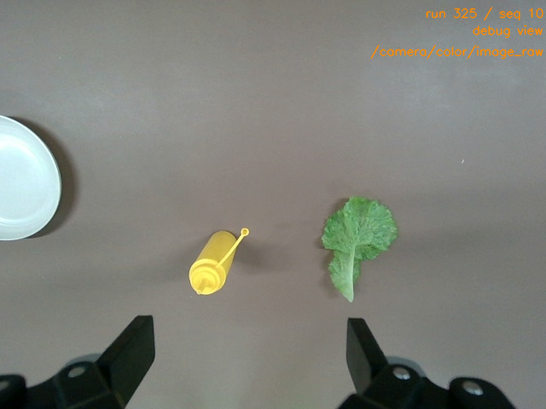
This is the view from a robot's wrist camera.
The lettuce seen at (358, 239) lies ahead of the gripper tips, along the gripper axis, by 14.6 inches.
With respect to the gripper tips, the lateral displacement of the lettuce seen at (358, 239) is 5.9 inches right.
